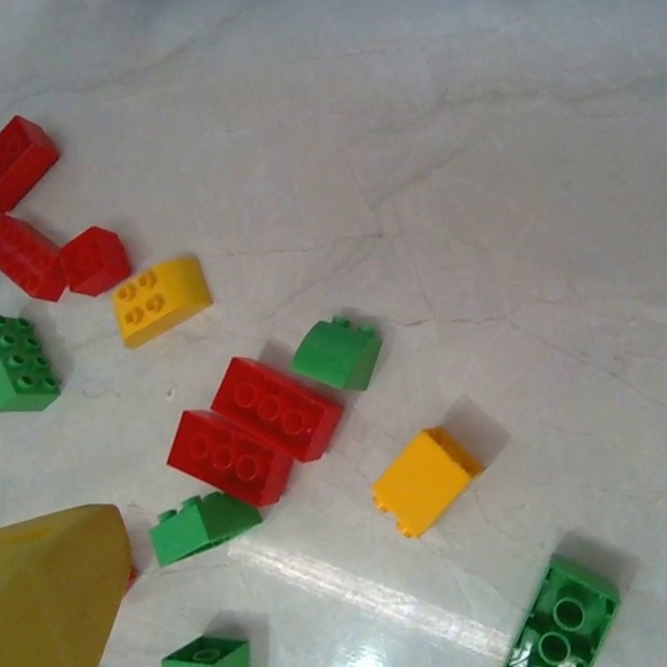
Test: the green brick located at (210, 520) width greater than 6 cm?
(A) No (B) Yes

(A)

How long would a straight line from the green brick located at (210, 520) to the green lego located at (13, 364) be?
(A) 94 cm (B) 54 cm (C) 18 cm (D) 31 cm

(C)

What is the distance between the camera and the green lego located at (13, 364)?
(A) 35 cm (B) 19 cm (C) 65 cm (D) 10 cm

(A)

